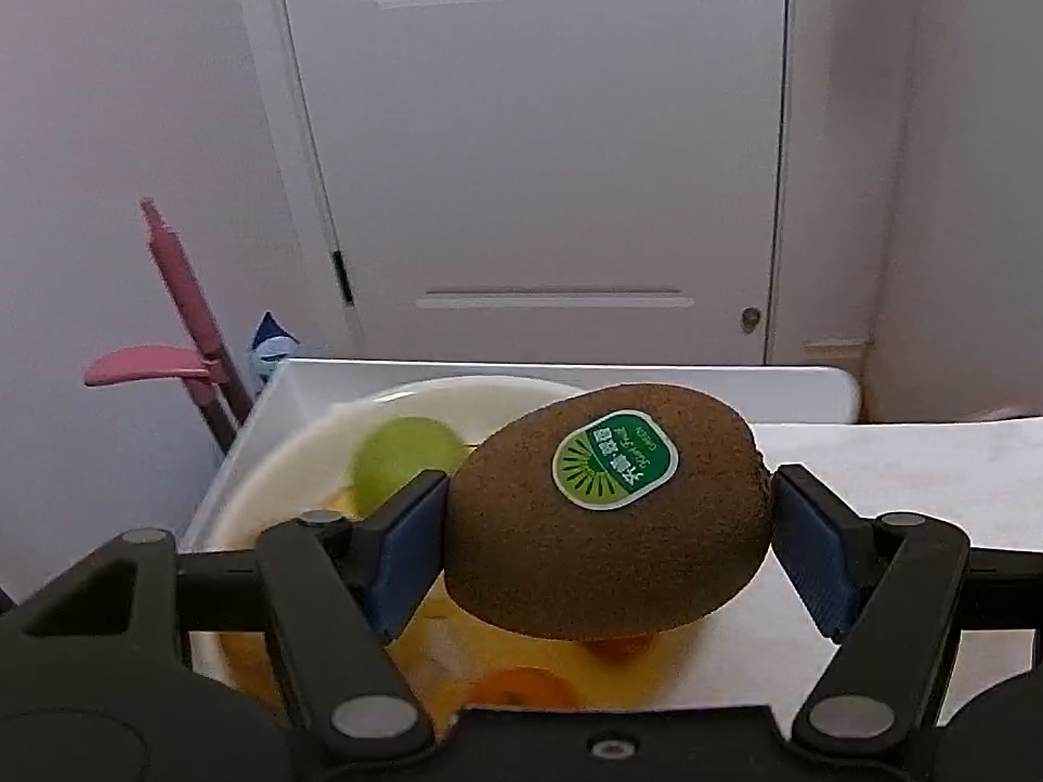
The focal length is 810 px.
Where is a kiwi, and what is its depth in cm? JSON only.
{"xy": [573, 531], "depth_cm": 12.5}
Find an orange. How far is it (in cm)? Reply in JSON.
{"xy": [519, 687], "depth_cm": 23.8}
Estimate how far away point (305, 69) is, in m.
1.195
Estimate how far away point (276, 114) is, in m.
1.229
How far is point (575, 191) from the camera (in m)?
1.307
